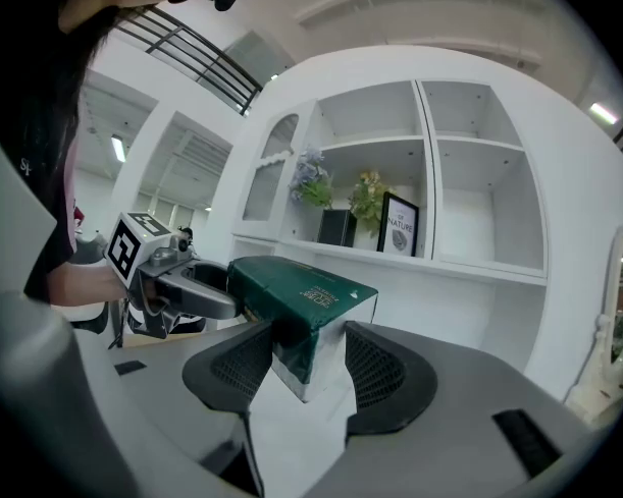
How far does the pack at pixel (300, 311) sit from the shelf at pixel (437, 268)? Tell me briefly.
I get 303 mm.

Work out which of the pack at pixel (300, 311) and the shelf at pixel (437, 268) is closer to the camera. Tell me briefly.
The pack is closer to the camera.

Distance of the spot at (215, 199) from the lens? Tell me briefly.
I'd estimate 1452 mm.

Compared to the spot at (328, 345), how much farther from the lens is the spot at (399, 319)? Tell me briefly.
The spot at (399, 319) is 369 mm farther back.

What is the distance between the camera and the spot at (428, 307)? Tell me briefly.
Approximately 425 mm.

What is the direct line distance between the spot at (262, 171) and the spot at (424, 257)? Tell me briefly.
Straight line: 643 mm.

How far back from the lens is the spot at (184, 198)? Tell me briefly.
Roughly 4480 mm from the viewpoint.

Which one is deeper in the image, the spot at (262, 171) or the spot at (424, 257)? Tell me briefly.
I'd go with the spot at (262, 171).

